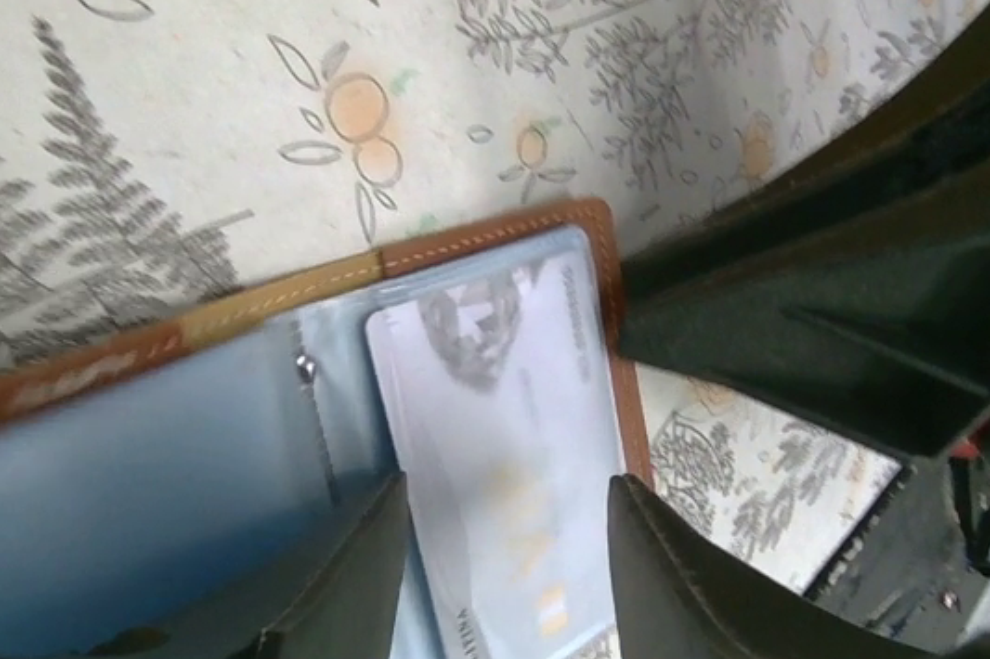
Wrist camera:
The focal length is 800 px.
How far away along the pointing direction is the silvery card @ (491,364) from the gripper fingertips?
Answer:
2.2 cm.
